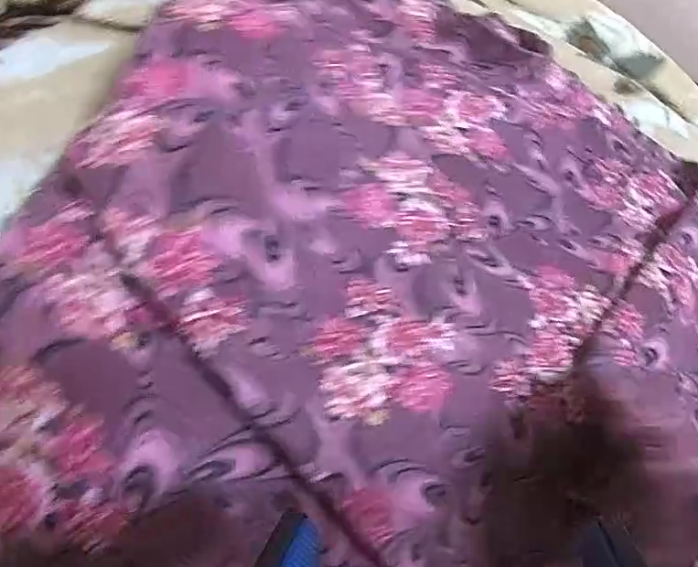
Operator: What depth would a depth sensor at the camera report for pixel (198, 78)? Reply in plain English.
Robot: The distance from the camera to pixel (198, 78) is 7.7 inches.
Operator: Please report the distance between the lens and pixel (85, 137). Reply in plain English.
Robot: Measured from the camera, pixel (85, 137) is 7.2 inches away.
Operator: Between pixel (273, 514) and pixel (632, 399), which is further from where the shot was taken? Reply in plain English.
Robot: In this photo, of pixel (632, 399) and pixel (273, 514), the more distant one is pixel (632, 399).
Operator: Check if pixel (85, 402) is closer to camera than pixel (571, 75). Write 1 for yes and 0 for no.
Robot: 1
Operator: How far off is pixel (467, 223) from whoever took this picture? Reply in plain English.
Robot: The camera is separated from pixel (467, 223) by 10.6 inches.
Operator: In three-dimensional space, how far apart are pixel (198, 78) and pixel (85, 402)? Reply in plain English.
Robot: The direct distance between pixel (198, 78) and pixel (85, 402) works out to 4.7 inches.
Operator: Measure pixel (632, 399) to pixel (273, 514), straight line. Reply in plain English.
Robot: Straight-line distance, pixel (632, 399) to pixel (273, 514): 6.8 inches.
